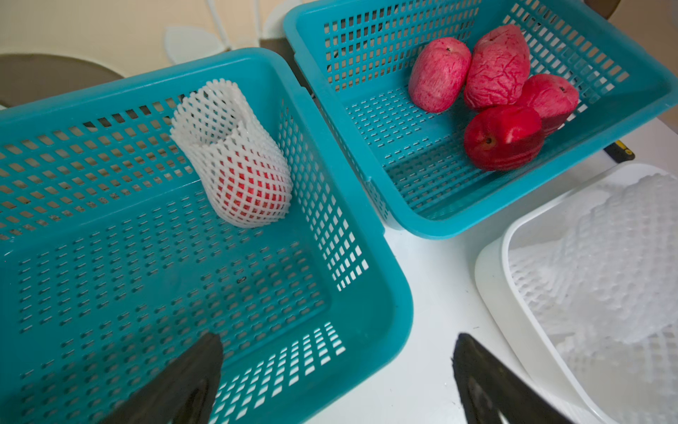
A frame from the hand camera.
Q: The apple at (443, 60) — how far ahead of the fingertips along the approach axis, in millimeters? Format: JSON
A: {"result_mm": 266}
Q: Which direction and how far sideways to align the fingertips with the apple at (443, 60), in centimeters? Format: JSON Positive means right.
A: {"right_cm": 12.7}
